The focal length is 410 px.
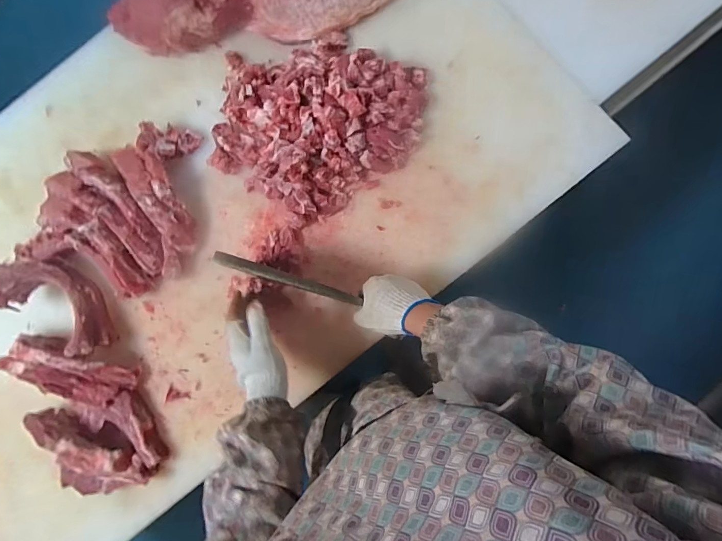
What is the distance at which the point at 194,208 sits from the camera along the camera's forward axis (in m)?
0.741

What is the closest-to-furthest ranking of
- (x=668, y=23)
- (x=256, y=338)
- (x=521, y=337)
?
(x=521, y=337)
(x=256, y=338)
(x=668, y=23)

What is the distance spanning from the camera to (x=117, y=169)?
0.712m

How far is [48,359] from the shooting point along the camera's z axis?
26.52 inches

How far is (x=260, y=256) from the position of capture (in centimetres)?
71.6

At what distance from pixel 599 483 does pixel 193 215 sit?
2.306 ft

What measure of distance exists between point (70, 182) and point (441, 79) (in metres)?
0.688

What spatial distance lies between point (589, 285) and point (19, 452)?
2.095 metres

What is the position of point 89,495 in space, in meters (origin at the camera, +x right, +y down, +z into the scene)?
(-0.495, 0.411, 0.743)

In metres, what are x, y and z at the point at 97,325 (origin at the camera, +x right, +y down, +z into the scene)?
(-0.476, 0.099, 0.739)

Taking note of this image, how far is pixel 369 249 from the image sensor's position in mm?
720

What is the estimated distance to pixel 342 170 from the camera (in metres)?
0.711

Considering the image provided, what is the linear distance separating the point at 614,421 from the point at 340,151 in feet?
1.816

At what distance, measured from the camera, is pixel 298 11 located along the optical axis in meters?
0.714

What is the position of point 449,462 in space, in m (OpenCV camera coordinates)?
(0.065, 0.141, 0.301)

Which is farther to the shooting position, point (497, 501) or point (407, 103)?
point (407, 103)

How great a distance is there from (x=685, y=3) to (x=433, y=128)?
53.8cm

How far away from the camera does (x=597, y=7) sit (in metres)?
0.789

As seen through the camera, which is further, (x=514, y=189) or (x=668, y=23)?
(x=668, y=23)

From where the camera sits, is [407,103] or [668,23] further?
[668,23]

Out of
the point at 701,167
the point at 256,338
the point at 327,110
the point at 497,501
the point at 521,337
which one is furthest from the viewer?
the point at 701,167

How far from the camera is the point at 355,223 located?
0.727 metres

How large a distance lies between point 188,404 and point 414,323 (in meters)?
0.460
